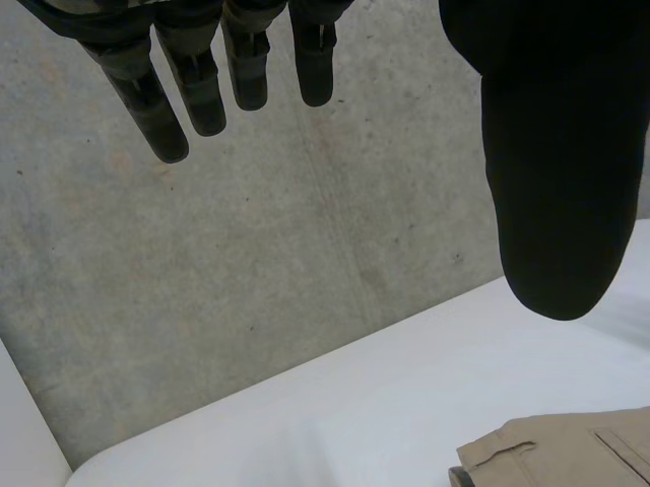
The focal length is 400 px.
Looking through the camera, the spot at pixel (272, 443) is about 54 centimeters away.
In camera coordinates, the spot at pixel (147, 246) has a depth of 65 centimeters.
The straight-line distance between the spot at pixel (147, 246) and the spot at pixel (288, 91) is 35 centimeters.
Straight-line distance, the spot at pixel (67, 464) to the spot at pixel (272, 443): 37 centimeters.
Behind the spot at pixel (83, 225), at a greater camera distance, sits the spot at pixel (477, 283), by 18 centimeters.
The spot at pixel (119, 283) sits 65 centimeters from the camera.
